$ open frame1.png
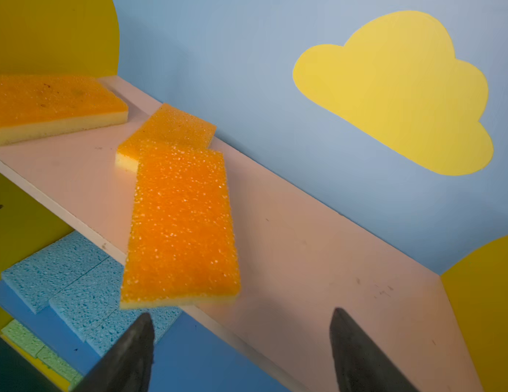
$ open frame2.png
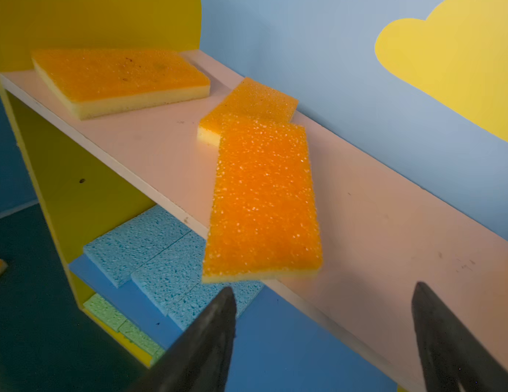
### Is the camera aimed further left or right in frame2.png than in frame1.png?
Left.

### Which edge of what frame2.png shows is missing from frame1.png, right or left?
Left.

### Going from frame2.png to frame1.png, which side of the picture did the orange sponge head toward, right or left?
Left.

